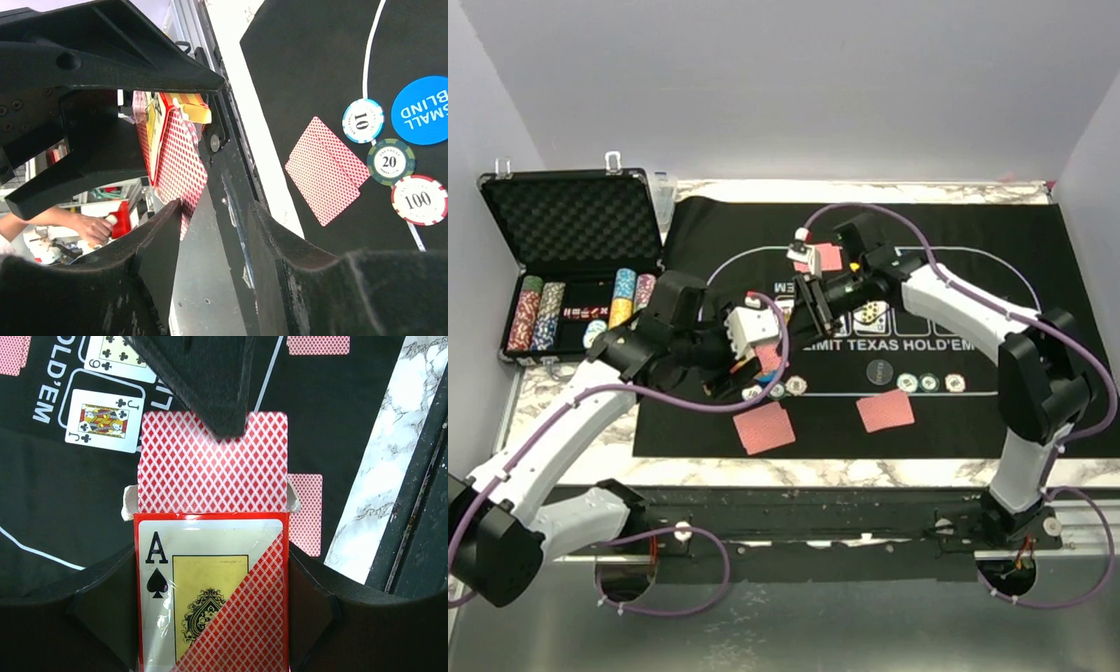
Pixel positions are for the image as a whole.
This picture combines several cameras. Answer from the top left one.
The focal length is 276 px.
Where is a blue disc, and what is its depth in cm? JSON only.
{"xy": [423, 113], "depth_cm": 20.3}
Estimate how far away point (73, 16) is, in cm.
13.6
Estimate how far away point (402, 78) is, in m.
0.22
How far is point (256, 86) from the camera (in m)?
0.38
